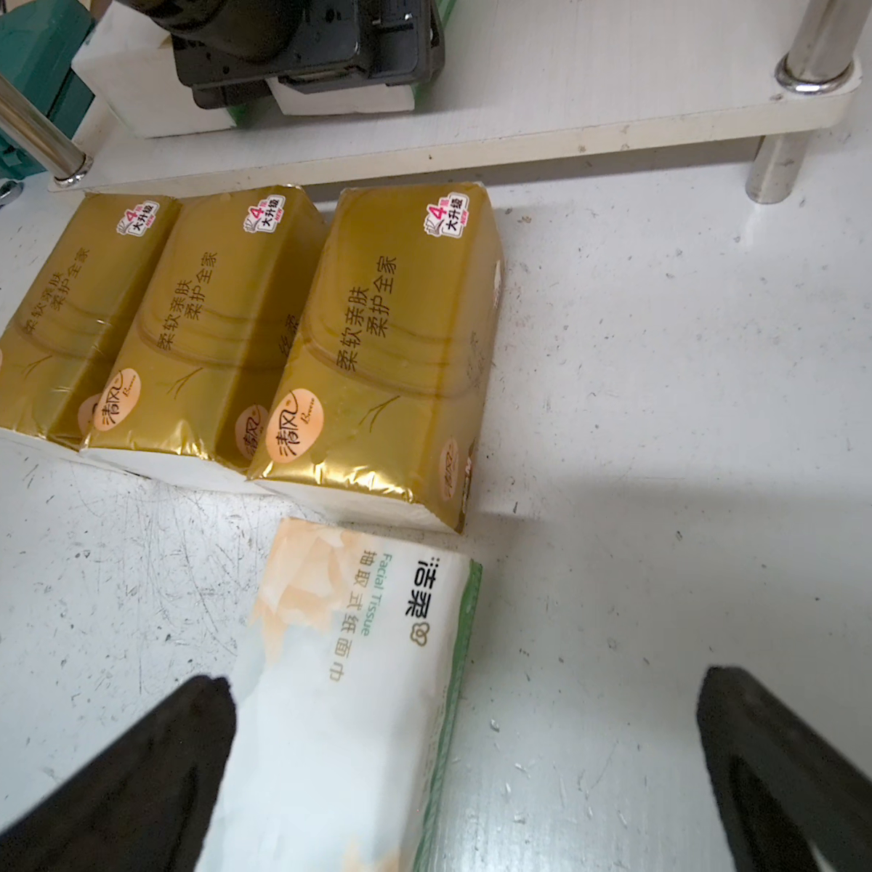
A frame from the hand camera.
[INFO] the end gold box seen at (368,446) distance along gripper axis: 12cm
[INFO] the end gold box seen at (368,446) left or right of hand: left
